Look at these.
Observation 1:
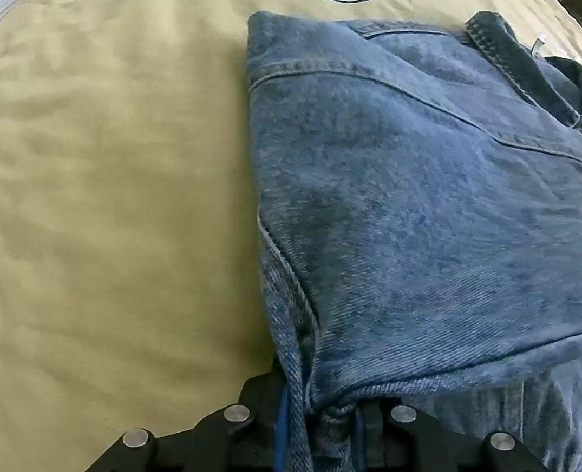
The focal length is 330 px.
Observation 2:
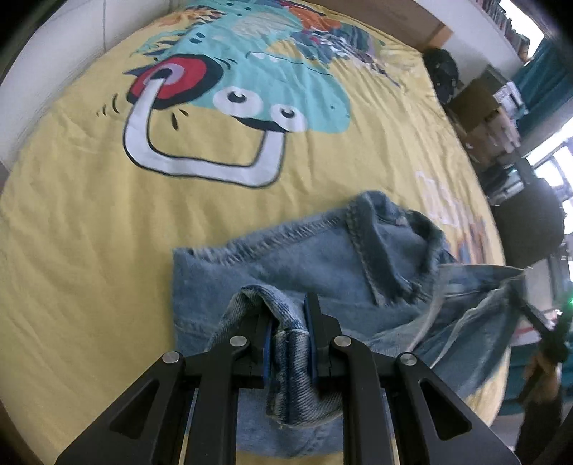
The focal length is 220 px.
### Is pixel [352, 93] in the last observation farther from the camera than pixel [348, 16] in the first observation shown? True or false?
True.

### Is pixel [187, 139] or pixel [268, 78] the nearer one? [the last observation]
Pixel [187, 139].

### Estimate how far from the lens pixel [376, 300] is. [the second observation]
23.7 cm.

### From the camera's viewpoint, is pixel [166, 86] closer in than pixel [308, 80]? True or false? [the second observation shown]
True.

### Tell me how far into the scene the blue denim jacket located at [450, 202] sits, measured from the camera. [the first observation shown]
13.7 cm.

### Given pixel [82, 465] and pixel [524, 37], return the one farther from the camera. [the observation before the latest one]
Pixel [524, 37].

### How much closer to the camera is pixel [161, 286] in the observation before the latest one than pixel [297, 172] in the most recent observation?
15.2 cm.

